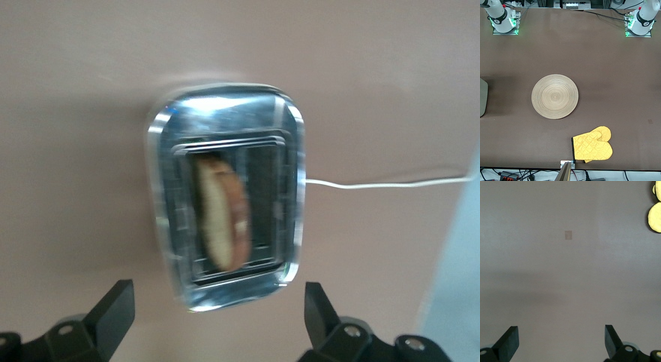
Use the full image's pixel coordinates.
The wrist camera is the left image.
the toaster at (294,159), width
In centimeters, please. A rough figure will do. Tell me briefly.
Answer:
In reality, the toaster at (294,159) is 16cm wide.
What is the true 3D distance from the bread at (220,219) to the toaster at (294,159), in centimeters? A rough figure will do. Tell me briefly.
Answer:
The distance separating the bread at (220,219) and the toaster at (294,159) is roughly 10cm.
